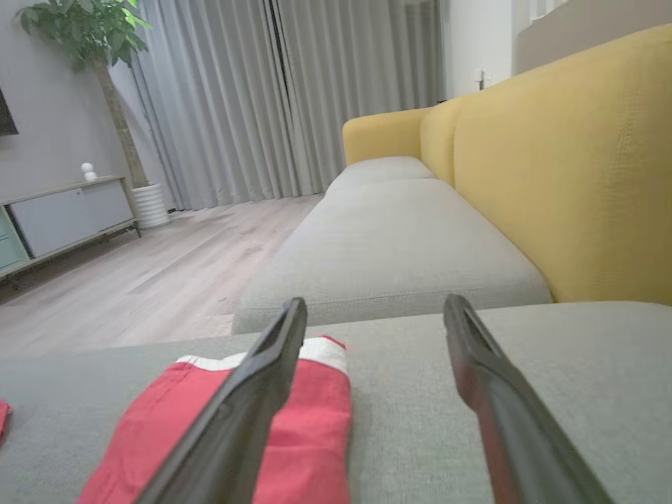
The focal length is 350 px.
Distance, the point at column 178, row 209 to the point at column 35, row 185? Give it in m. Answer: Approx. 1.50 m
The point at column 35, row 185 — depth? Give it in m. Answer: Approx. 2.52 m
Which lies at a shorter distance from the camera: the point at column 178, row 209 or the point at column 670, row 397? Answer: The point at column 670, row 397
Identify the one closer to the camera: the point at column 360, row 53 or the point at column 587, row 191. Answer: The point at column 587, row 191
